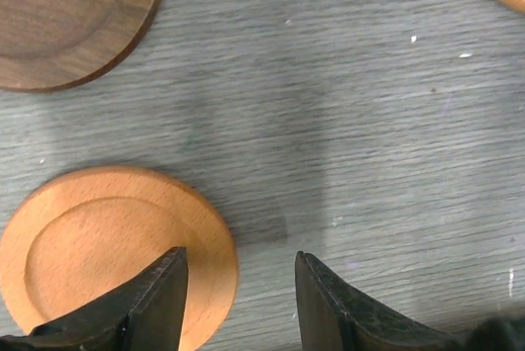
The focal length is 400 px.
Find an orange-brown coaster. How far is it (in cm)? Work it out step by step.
Position in the image: (85, 234)
Endpoints: (2, 236), (237, 275)
Size in the image = sqrt((237 - 2)^2 + (275 - 236)^2) = 238 px
True size ≈ 8.6 cm
Distance from the camera = focal length * true size / size in the image = 400 * 8.6 / 238 = 14.5 cm
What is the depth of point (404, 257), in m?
0.17
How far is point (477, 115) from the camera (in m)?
0.15
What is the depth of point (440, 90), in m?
0.15
